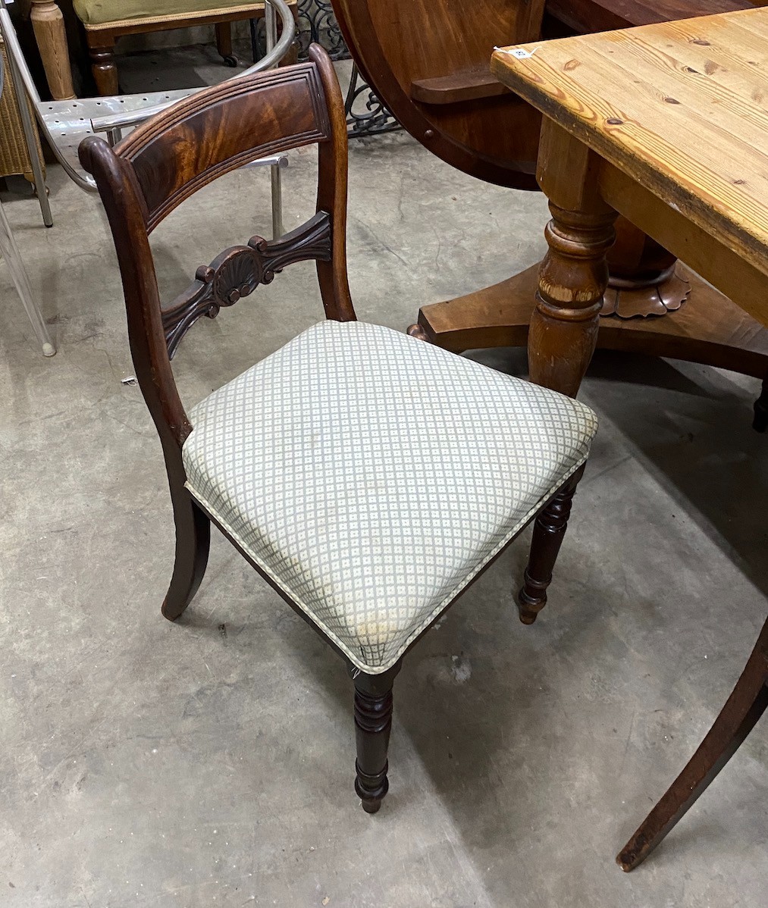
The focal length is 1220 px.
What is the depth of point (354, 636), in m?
1.415
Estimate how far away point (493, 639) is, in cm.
191.9
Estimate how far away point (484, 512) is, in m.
1.507
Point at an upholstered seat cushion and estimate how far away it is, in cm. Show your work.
Location: (376, 474)
Edges: (187, 485), (583, 459)
Span in the image = √((583 − 187)² + (485 − 459)²) = 397 px
Actual span ≈ 49.9 cm
Distance = focal length × actual span ÷ span in the image = 1220 × 49.9 ÷ 397 = 153.3 cm
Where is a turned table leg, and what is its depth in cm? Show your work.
Location: (569, 262)
Edges: (564, 393), (572, 137)
Span in the image = √((572 − 564)² + (393 − 137)²) = 256 px
Actual span ≈ 34.8 cm
Distance = focal length × actual span ÷ span in the image = 1220 × 34.8 ÷ 256 = 165.8 cm
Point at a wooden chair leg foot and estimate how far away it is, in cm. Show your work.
Location: (545, 550)
Edges: (523, 623), (579, 468)
Span in the image = √((579 − 523)² + (623 − 468)²) = 165 px
Actual span ≈ 24.6 cm
Distance = focal length × actual span ÷ span in the image = 1220 × 24.6 ÷ 165 = 181.9 cm
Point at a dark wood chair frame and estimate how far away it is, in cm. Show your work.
Location: (233, 279)
Edges: (189, 99), (380, 802)
Span in the image = √((380 − 189)² + (802 − 99)²) = 728 px
Actual span ≈ 92.5 cm
Distance = focal length × actual span ÷ span in the image = 1220 × 92.5 ÷ 728 = 155.0 cm
